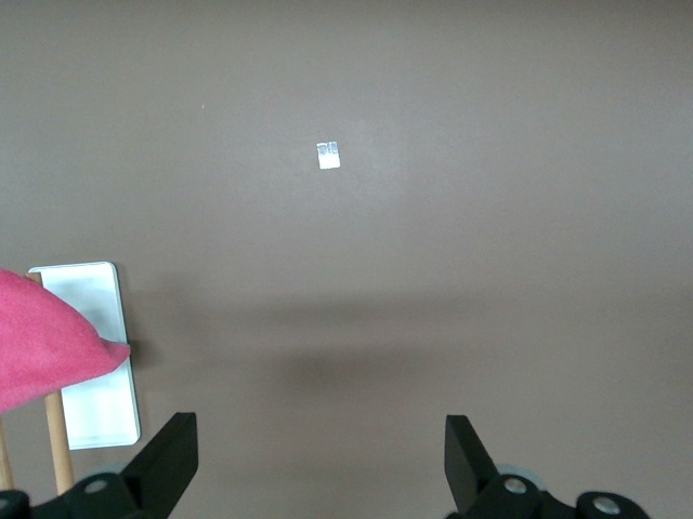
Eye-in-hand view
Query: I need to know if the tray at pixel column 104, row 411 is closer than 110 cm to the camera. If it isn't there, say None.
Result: yes
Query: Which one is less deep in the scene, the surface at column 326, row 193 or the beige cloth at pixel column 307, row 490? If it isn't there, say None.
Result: None
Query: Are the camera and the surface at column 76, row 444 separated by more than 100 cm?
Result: no
